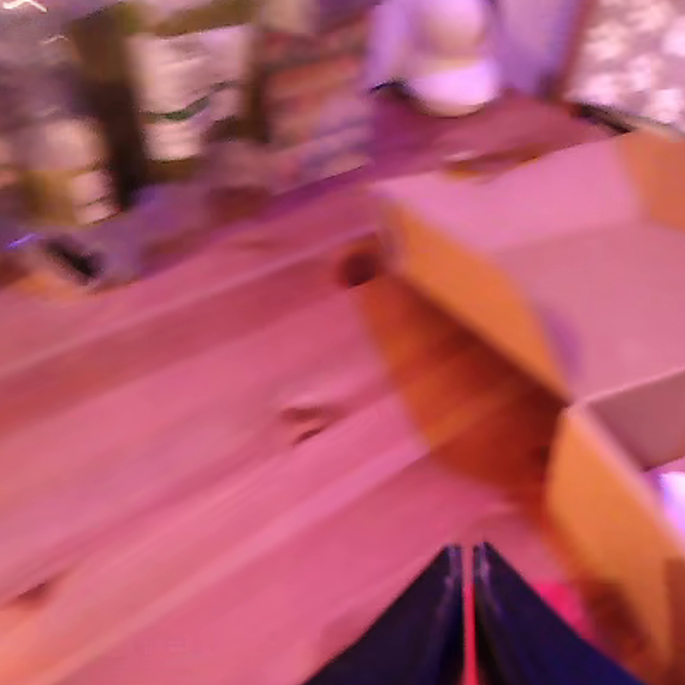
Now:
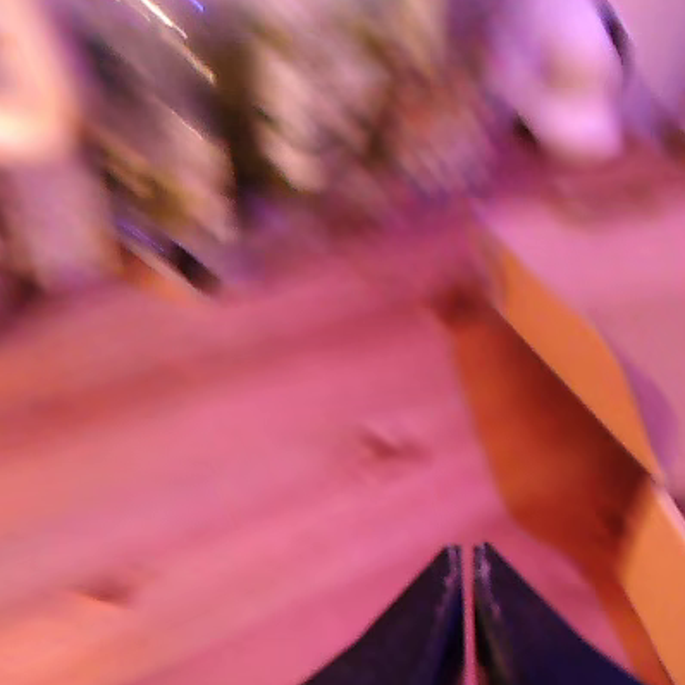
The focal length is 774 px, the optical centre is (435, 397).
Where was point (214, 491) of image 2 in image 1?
[126, 478]
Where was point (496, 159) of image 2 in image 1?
[375, 119]
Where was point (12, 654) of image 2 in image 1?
out of view
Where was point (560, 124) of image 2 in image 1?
[438, 80]
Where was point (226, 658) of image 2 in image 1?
[162, 641]
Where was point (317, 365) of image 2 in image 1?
[219, 340]
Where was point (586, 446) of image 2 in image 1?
[500, 385]
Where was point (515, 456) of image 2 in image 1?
[433, 404]
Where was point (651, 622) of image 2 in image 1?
[583, 538]
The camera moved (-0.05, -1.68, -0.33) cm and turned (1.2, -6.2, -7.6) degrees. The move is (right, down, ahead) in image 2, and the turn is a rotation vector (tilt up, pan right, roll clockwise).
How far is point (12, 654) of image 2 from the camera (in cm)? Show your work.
Same point in image 1: out of view, so can't triangulate
Estimated depth ~ 30.9 cm
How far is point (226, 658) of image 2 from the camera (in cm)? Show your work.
Same point in image 1: (162, 641)
Lens distortion: small
Without the rotation = (162, 641) rotated by (-1.2, 6.2, 7.6) degrees = (222, 619)
Disparity in y = 619 - 658 = -39 px
Pixels from centre = 619 - 397 = 222 px
Depth = (focal length * move down - pixels from centre * move ahead) / disparity = (774 * (-1.68) - 222 * (-0.33)) / (-39) = (-1300.32 - (-73.26)) / (-39) = -1227.06 / (-39) = 31.5 cm
